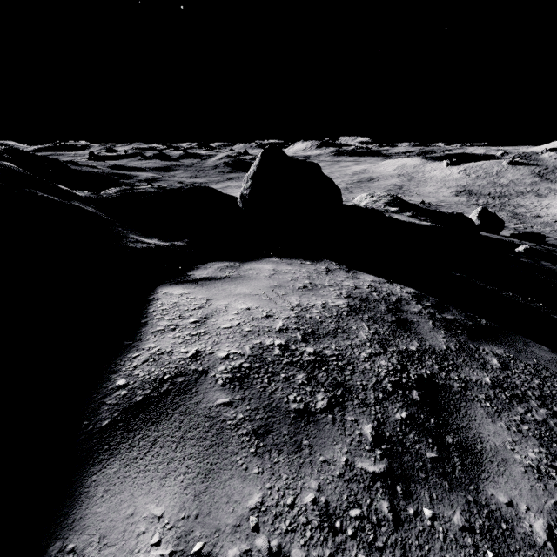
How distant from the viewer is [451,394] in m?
2.49

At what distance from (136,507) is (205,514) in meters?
0.31

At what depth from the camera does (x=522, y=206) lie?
214 feet

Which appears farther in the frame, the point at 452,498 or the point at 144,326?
the point at 144,326

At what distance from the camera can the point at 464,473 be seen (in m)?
1.76

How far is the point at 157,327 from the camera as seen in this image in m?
2.62

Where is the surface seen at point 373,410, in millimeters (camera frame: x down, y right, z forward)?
(988, 714, 2086)

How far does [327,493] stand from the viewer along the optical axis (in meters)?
1.45

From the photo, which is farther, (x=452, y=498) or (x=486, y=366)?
(x=486, y=366)

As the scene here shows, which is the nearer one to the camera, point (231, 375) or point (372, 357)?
point (231, 375)

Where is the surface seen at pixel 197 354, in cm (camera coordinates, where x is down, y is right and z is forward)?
(62, -65, 226)

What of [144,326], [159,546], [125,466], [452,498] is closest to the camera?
[159,546]

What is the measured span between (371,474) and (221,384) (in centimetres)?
108

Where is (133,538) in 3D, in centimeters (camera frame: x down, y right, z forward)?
(105, -59, 113)

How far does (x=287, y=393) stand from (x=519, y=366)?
10.1ft

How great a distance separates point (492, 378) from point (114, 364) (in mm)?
3579

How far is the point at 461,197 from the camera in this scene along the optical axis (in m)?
77.7

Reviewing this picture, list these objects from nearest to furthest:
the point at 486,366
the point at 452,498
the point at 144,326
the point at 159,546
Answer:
the point at 159,546
the point at 452,498
the point at 144,326
the point at 486,366

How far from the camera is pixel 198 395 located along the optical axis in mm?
1859

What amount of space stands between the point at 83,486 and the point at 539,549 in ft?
7.51

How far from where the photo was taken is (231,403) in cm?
184

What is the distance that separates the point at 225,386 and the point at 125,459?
27.6 inches

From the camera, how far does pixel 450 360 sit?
3.05 metres
